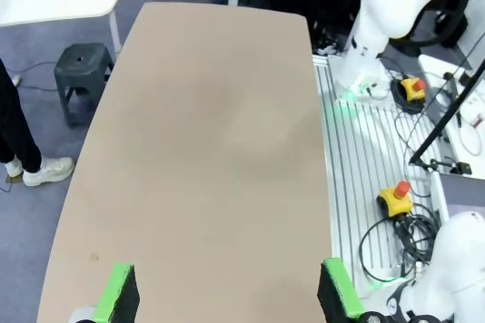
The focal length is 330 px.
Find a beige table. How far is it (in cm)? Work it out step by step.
Location: (212, 156)
Edge pixels: (66, 197), (327, 195)
Span in the image = √((327 − 66)² + (197 − 195)²) = 261 px
True span ≈ 60.1 cm
Distance from the camera = focal length × true span ÷ span in the image = 330 × 60.1 ÷ 261 = 76.0 cm
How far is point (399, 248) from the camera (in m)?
0.833
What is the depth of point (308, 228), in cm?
70.0
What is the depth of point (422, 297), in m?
0.537
